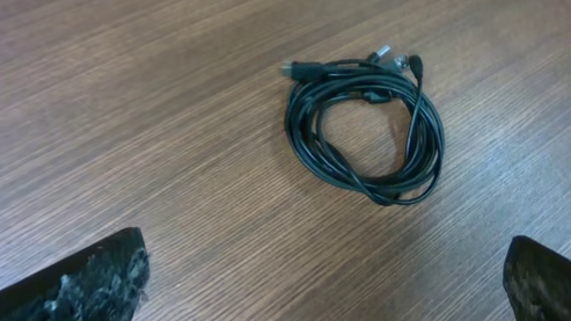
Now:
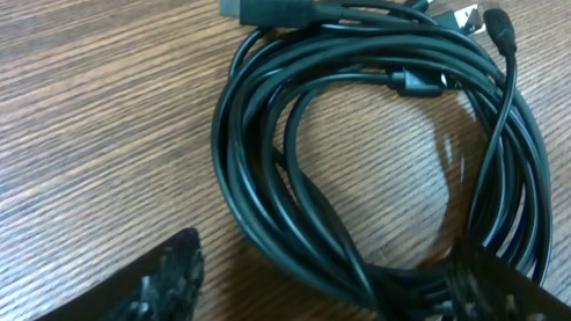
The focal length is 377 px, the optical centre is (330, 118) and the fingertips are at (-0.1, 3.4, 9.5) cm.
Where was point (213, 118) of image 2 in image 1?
[284, 121]
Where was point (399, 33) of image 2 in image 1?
[365, 74]
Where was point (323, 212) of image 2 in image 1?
[336, 155]
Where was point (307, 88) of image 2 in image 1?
[323, 104]
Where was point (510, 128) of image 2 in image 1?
[421, 112]
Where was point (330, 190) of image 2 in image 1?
[339, 149]
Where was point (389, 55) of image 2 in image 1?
[361, 84]
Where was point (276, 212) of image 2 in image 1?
[316, 157]
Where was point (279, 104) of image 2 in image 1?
[312, 113]
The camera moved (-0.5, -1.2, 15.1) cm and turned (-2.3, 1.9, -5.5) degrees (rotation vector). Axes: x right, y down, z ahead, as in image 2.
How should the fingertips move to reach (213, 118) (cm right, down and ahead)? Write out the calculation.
In image 1: (284, 121)
Lens distortion: small
Without the rotation = (284, 121) rotated by (2.3, -1.9, 5.5) degrees = (272, 101)
Disparity in x = 272 - 213 = 59 px
Pixels from centre = 272 - 330 = -58 px
Depth = (focal length * move right - pixels from centre * move ahead) / disparity = (377 * (-0.5) - (-58) * 15.1) / 59 = (-188.5 - (-875.8)) / 59 = 687.3 / 59 = 11.6 cm
Right of the camera = (x - centre x) * depth / focal length = (213 - 330) * 11.6 / 377 = -3.6 cm
Down from the camera = (y - centre y) * depth / focal length = (118 - 118) * 11.6 / 377 = 0.0 cm
Offset = (right, down, depth) - fingertips = (-3.6, 0.0, 11.6) - (-0.1, 3.4, 9.5) = (-3.5, -3.4, 2.1) cm
If I closed now, would that point be between the fingertips? no
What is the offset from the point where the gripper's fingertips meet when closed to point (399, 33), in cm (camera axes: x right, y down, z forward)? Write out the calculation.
In image 1: (365, 74)
Lens distortion: small
Without the rotation = (365, 74) rotated by (2.3, -1.9, 5.5) degrees = (357, 62)
Disparity in x = 357 - 399 = -42 px
Pixels from centre = 357 - 330 = 27 px
Depth = (focal length * move right - pixels from centre * move ahead) / disparity = (377 * (-0.5) - 27 * 15.1) / (-42) = (-188.5 - 407.7) / (-42) = -596.2 / (-42) = 14.2 cm
Right of the camera = (x - centre x) * depth / focal length = (399 - 330) * 14.2 / 377 = 2.6 cm
Down from the camera = (y - centre y) * depth / focal length = (33 - 118) * 14.2 / 377 = -3.2 cm
Offset = (right, down, depth) - fingertips = (2.6, -3.2, 14.2) - (-0.1, 3.4, 9.5) = (2.7, -6.6, 4.7) cm
If I closed now, would that point be between the fingertips? no
